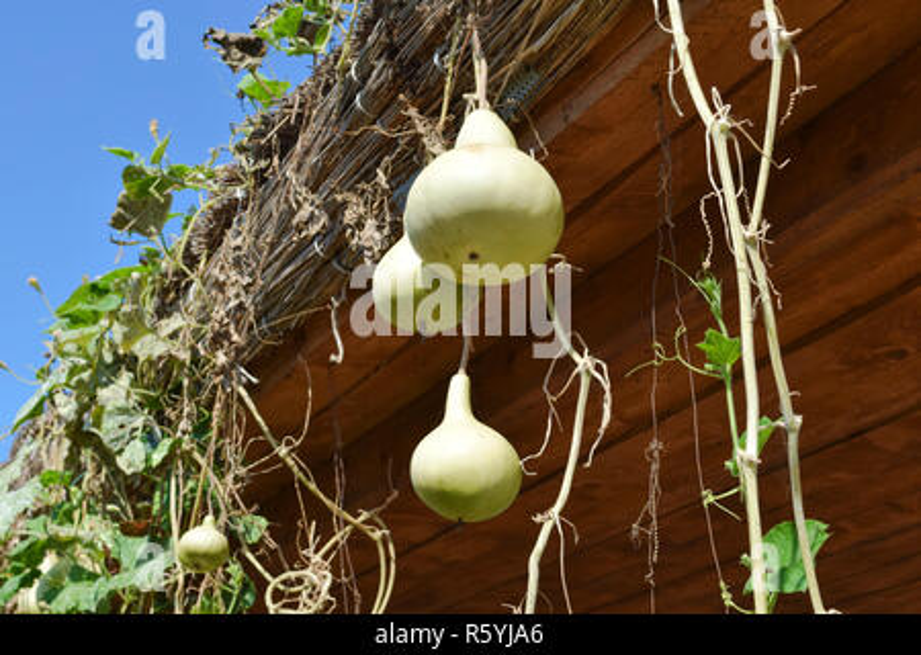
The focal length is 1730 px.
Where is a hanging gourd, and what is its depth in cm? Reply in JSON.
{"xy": [484, 203], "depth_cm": 201.6}
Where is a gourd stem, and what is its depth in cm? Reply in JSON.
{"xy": [569, 461], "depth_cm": 209.3}
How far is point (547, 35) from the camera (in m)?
2.611
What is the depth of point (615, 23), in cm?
249.4
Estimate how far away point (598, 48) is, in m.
2.548
